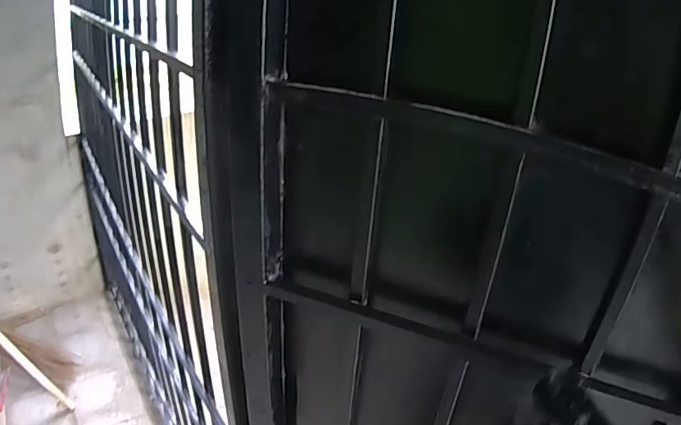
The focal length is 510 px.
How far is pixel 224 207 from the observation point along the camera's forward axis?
48.7cm

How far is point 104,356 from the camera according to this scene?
75.52 inches

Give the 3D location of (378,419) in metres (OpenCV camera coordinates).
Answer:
(0.045, 0.244, 0.563)

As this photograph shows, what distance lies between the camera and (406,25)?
356mm

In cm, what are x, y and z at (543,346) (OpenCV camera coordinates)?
(19.2, 12.2, 43.7)

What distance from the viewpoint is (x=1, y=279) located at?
194.8 cm

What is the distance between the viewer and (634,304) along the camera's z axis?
1.256 ft

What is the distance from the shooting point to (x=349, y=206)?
0.442 m

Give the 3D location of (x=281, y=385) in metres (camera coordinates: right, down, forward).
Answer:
(-0.074, 0.212, 0.598)

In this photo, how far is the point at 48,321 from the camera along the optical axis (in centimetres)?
207.8

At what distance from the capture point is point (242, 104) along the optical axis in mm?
421

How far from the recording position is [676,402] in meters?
0.379
